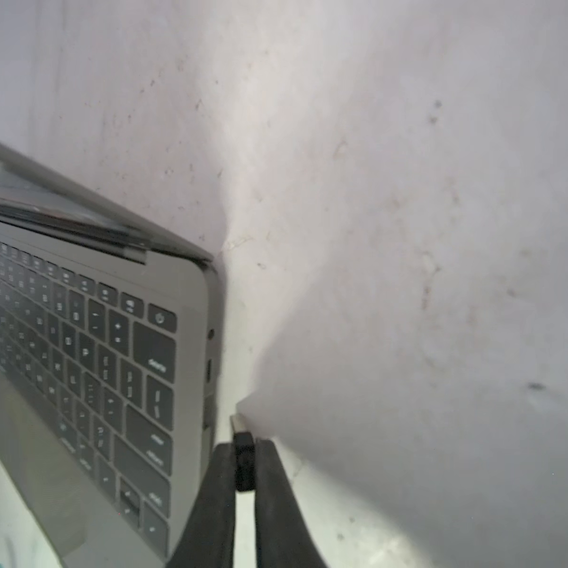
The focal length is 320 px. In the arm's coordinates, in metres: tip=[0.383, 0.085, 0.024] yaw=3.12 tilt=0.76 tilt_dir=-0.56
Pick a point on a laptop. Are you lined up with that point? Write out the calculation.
Laptop: at (97, 294)
Going straight down, the gripper lands at: (267, 439)
Offset right in the picture ≈ -0.085 m
Offset up in the picture ≈ 0.037 m
Picture right, in the arm's axes = (cos(yaw), sin(yaw)) = (cos(3.12), sin(3.12)) = (-1.000, 0.022)
Picture up, in the arm's axes = (-sin(yaw), cos(yaw)) = (-0.022, -1.000)
Move = offset right * picture right + offset up * picture up = -0.085 * (-1.000, 0.022) + 0.037 * (-0.022, -1.000) = (0.084, -0.039) m
Goal = tip + move = (0.383, 0.085) + (0.084, -0.039) = (0.467, 0.046) m
Length of the move = sqrt(0.084^2 + (-0.039)^2) = 0.093 m
Lined up (within 0.02 m)? 0.093 >= 0.02, so no
